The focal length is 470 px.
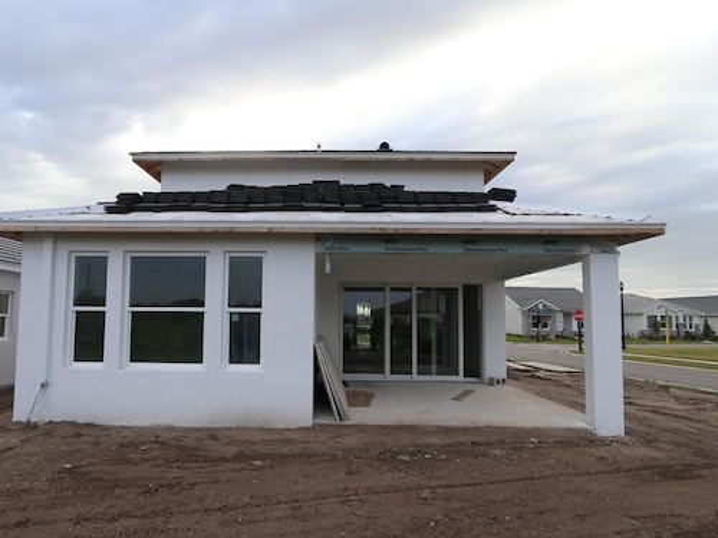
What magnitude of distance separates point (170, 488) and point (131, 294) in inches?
148

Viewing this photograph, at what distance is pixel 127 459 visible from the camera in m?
5.68

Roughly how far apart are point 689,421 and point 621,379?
121 inches

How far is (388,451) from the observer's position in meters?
6.31

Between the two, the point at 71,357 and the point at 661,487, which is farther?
the point at 71,357

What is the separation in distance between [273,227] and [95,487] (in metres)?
4.15

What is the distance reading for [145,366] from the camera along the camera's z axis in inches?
290

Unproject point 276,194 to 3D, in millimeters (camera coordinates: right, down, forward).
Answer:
(-1655, -1484, 9311)

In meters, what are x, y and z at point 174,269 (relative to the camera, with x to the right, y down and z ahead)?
(-3.08, 0.00, 7.62)

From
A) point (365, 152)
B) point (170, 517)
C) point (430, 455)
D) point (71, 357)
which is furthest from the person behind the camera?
point (365, 152)

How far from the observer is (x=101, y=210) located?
8.31m

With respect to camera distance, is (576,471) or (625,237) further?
(625,237)

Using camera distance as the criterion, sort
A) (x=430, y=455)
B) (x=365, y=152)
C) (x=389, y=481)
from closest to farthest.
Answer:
(x=389, y=481) → (x=430, y=455) → (x=365, y=152)

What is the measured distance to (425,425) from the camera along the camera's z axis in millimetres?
7568

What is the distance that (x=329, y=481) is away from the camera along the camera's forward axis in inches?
205

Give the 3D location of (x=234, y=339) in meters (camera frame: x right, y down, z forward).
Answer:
(-2.04, 1.15, 7.54)

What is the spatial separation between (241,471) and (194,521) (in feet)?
4.29

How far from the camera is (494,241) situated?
7.75 m

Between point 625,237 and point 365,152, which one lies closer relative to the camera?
point 625,237

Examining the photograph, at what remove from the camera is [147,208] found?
8.56m

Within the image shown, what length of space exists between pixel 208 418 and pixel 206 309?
1.74m

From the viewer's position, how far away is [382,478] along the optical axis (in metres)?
5.33

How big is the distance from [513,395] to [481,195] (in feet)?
14.5
